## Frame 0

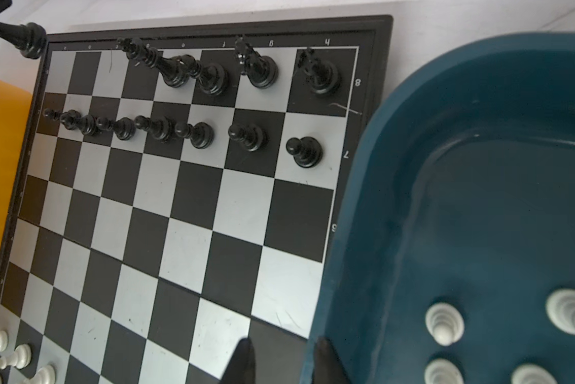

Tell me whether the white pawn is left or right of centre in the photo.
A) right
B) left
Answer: B
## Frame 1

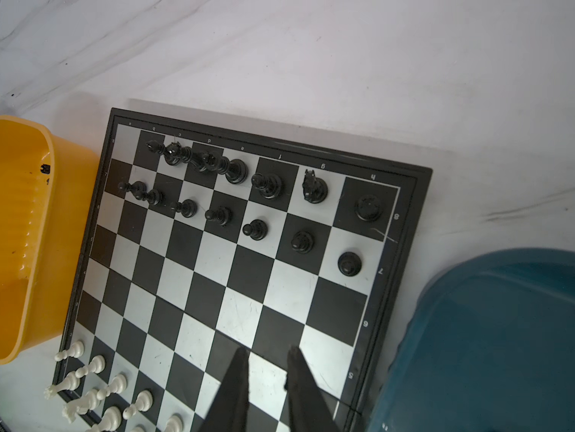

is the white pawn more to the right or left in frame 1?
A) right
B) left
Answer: B
